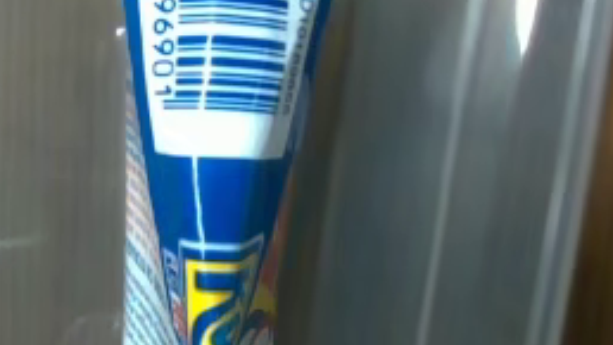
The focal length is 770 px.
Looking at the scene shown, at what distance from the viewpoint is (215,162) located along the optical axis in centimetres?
8.0

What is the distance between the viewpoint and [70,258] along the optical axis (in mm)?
201

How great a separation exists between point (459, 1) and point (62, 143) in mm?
116

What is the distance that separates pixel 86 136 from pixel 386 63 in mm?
84

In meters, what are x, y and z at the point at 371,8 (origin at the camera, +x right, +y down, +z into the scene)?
(0.017, -0.045, 0.214)

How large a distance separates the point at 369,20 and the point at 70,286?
4.29 inches

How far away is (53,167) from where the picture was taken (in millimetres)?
197

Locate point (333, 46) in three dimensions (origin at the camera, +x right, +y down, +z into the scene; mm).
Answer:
(7, -34, 213)

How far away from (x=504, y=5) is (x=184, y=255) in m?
0.168

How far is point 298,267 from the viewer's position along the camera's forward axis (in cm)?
21.8

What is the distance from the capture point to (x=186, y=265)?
0.081m

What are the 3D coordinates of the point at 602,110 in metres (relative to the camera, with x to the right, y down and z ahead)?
(0.084, -0.018, 0.236)

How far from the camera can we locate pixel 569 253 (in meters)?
0.239

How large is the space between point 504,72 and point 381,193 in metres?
0.049

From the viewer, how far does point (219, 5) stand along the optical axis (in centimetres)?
7.9

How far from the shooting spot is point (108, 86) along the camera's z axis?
0.199 meters

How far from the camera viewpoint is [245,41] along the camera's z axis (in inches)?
3.15

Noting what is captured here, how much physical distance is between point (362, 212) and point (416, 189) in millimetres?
17
